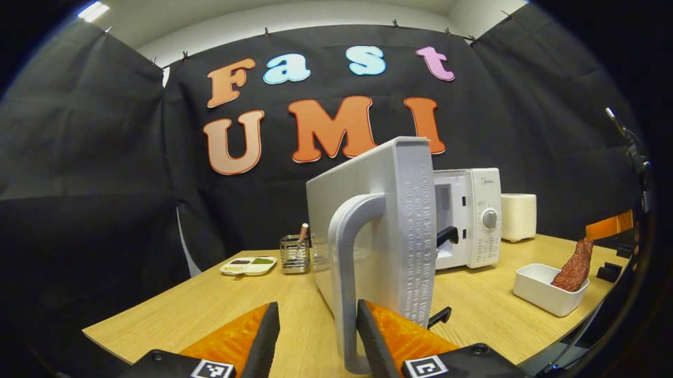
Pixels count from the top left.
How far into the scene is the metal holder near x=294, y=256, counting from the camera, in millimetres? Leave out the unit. 588
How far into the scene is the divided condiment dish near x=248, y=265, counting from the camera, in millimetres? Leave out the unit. 595
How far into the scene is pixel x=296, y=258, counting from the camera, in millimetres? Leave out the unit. 585
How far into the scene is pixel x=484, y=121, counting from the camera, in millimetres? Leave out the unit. 871
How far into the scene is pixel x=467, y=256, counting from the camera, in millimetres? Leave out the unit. 422
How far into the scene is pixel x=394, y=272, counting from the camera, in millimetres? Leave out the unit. 125
